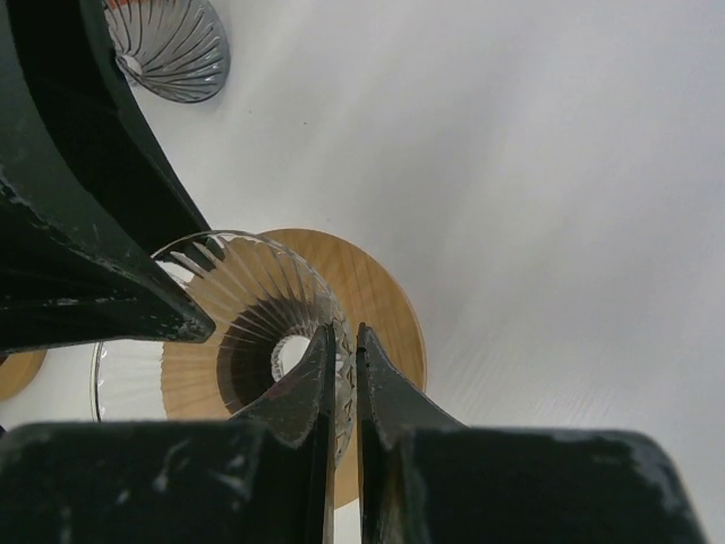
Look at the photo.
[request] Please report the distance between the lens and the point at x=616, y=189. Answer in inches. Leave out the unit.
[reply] 11.7
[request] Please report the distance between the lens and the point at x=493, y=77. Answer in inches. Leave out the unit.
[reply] 13.1
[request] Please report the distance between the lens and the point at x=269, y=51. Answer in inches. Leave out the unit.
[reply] 15.3
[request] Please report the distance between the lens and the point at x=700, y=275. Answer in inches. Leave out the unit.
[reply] 10.9
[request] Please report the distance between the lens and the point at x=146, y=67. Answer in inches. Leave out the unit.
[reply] 16.1
